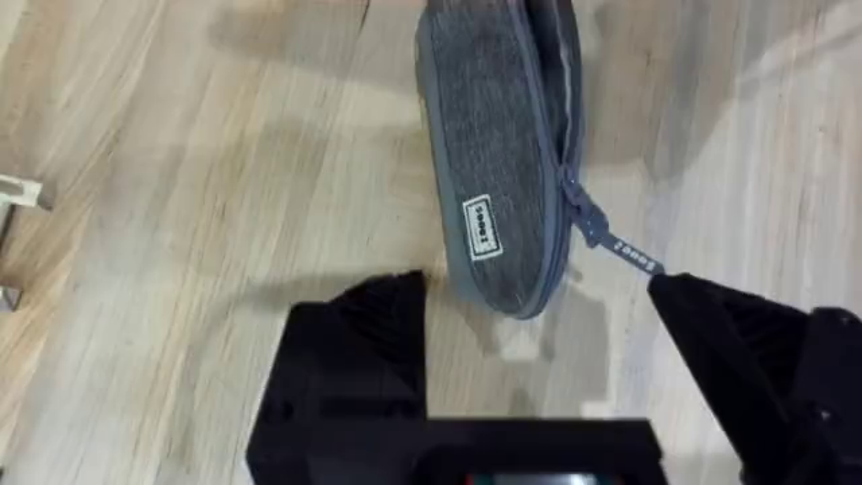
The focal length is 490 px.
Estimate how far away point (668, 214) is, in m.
0.348
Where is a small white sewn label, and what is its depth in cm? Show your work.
Position in the image: (486, 248)
Endpoints: (472, 198), (488, 257)
Size in the image = sqrt((488 - 472)^2 + (257 - 198)^2) = 61 px
Physical size: about 3.6 cm
Depth = focal length * physical size / size in the image = 490 * 3.6 / 61 = 28.9 cm
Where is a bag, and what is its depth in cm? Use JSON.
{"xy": [499, 55], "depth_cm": 26.9}
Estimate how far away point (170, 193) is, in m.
0.329
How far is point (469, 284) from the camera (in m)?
0.306
